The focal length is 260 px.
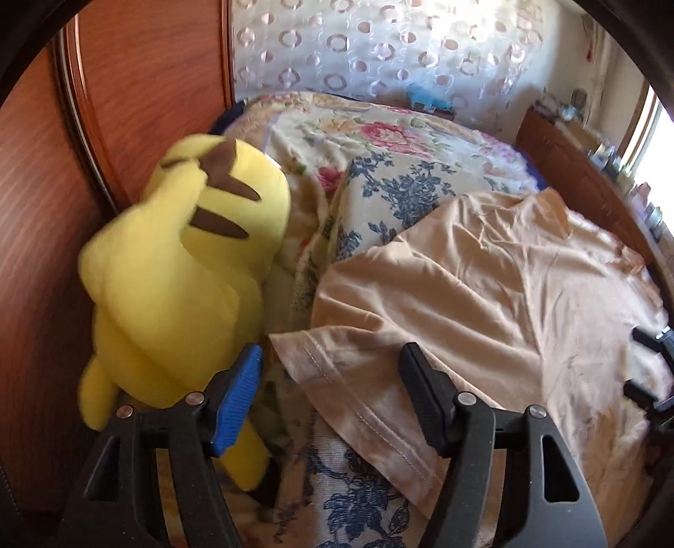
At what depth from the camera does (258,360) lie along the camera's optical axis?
107 mm

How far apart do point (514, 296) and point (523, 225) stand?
9.1 centimetres

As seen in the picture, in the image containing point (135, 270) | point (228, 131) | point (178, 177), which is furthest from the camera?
point (228, 131)

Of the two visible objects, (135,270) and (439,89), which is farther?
(439,89)

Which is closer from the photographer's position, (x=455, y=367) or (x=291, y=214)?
(x=455, y=367)

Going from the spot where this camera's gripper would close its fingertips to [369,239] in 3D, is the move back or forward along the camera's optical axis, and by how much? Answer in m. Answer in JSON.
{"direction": "forward", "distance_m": 0.030}

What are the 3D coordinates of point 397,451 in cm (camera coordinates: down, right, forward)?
(7.1, 2.8, 9.1)

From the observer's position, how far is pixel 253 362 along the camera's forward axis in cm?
10.2

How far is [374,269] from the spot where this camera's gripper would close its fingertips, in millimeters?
49

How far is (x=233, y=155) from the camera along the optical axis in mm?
283

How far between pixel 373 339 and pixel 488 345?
7.2 centimetres

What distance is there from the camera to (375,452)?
92mm

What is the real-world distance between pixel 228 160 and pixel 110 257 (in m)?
0.183

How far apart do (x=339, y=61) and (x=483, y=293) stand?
1.853m

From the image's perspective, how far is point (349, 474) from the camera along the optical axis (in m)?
0.090

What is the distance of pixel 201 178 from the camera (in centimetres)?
24.5

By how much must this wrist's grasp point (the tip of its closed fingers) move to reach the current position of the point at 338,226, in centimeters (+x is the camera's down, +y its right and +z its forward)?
(-7.5, 0.5, 4.7)

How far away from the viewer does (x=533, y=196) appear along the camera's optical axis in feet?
0.659

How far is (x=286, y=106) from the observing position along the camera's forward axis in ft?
2.777

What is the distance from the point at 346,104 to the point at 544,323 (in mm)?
1158

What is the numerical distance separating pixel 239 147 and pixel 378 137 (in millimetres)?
675

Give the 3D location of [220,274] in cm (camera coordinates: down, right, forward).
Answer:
(-1.0, -11.4, 25.4)

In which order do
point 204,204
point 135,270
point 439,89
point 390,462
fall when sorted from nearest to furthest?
point 390,462
point 135,270
point 204,204
point 439,89

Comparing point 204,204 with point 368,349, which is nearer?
point 368,349

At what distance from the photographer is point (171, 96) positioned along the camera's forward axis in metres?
0.448

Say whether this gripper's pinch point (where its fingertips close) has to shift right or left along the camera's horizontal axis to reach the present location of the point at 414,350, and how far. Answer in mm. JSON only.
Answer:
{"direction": "right", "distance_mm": 34}

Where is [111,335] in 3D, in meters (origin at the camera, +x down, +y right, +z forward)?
(0.047, -0.199, 0.172)
